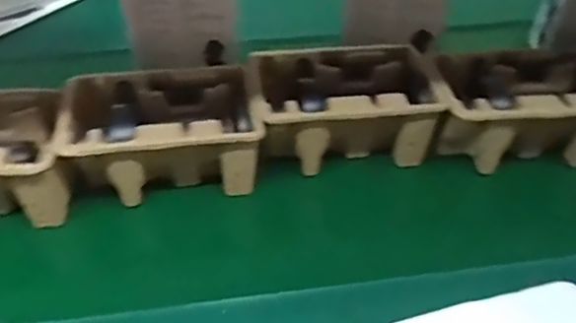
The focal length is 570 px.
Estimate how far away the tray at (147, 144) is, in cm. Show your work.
Opposite edges: (54, 144), (265, 130)
Actual size ≈ 26.0 cm
Size in pixels = √((265 - 54)² + (144 - 130)²) = 211 px
Distance from the camera = focal length × actual size / size in pixels = 570 × 26.0 / 211 = 70.2 cm
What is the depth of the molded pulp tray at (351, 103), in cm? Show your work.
Opposite edges: (256, 112), (446, 102)
Actual size ≈ 25.0 cm
Size in pixels = √((446 - 256)² + (112 - 102)²) = 190 px
Distance from the camera = focal length × actual size / size in pixels = 570 × 25.0 / 190 = 75.0 cm
